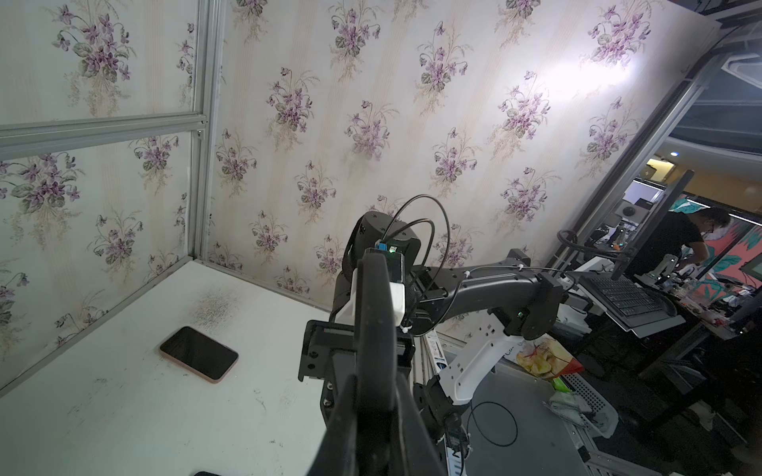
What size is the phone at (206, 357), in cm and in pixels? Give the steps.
Physical size ≈ 15.1 cm
Opposite edges: (169, 337), (228, 370)
Size in the image = sqrt((228 - 169)^2 + (370 - 337)^2) = 68 px
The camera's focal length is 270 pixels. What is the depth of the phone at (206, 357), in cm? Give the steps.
Distance = focal length * physical size / size in the image = 270 * 15.1 / 68 = 60.0 cm
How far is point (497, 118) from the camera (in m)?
0.665
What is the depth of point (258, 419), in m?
0.531
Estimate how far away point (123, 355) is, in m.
0.541
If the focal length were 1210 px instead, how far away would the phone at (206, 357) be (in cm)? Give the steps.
Distance = focal length * physical size / size in the image = 1210 * 15.1 / 68 = 268.7 cm
